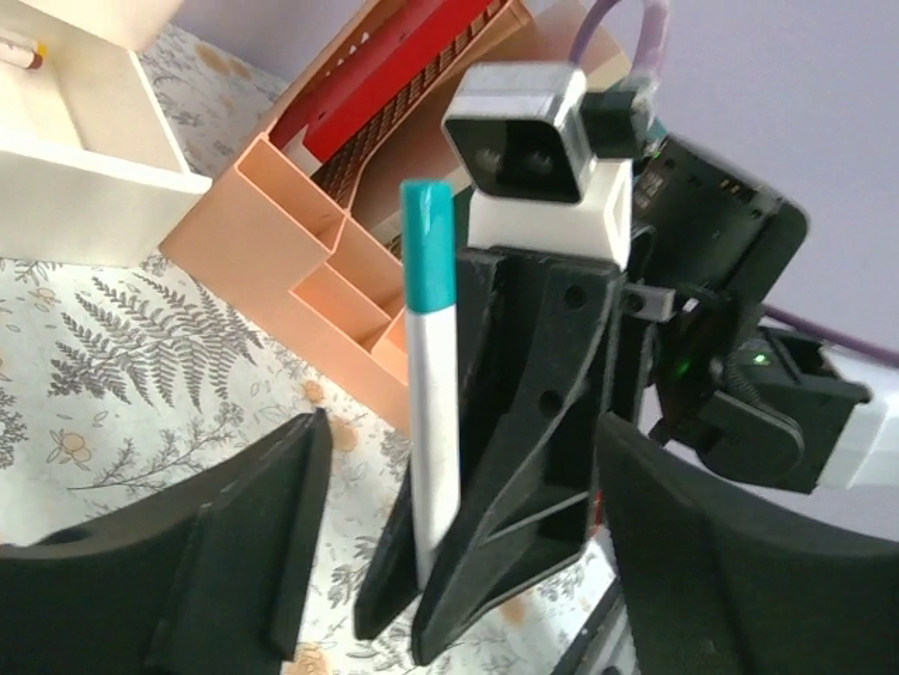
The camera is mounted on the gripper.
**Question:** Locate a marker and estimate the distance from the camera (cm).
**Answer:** (433,409), 15.5 centimeters

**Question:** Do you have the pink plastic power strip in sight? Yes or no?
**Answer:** No.

